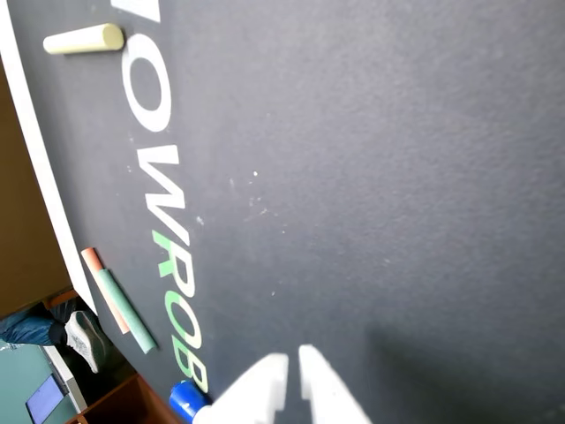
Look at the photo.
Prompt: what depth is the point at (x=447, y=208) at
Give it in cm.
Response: approx. 7 cm

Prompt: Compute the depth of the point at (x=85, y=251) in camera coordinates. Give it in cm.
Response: approx. 27 cm

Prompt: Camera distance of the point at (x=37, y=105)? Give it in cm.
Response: approx. 25 cm

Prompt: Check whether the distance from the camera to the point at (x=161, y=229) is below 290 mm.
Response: yes

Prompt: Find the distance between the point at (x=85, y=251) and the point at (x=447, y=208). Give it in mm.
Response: approx. 290 mm

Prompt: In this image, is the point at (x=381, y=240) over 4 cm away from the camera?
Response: yes

